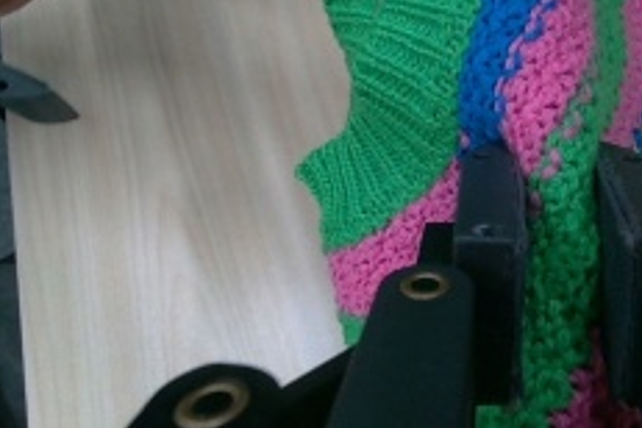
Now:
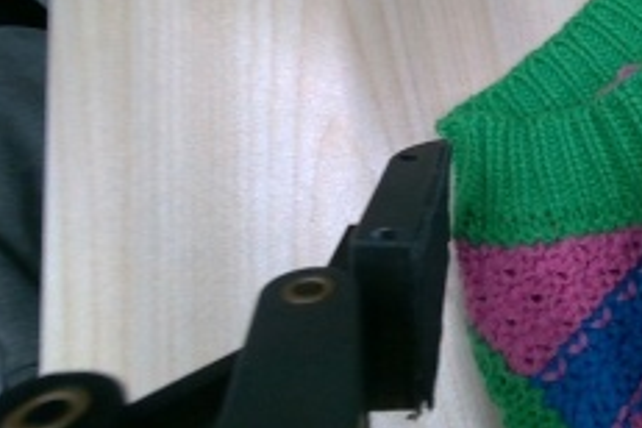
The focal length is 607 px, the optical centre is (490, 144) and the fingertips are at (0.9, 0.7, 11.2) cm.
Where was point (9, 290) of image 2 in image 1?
out of view
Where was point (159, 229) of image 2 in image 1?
[92, 356]
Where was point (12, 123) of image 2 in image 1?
out of view
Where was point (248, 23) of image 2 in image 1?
[130, 232]
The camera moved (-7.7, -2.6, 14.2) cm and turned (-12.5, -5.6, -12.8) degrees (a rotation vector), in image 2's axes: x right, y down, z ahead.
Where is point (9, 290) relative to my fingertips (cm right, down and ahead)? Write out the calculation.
Same point in image 1: out of view, so can't triangulate
Depth by eye ≈ 23.2 cm
Right of the camera ≈ -18.6 cm
Down from the camera ≈ 5.7 cm
Offset = (right, down, depth) - fingertips = (-18.6, 5.7, 23.2) - (0.9, 0.7, 11.2) = (-19.5, 5.0, 12.0) cm
Between the fingers? no
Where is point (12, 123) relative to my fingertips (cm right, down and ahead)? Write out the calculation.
Same point in image 1: out of view, so can't triangulate
Depth by eye ≈ 25.4 cm
Right of the camera ≈ -20.3 cm
Down from the camera ≈ -0.9 cm
Offset = (right, down, depth) - fingertips = (-20.3, -0.9, 25.4) - (0.9, 0.7, 11.2) = (-21.2, -1.6, 14.2) cm
Between the fingers? no
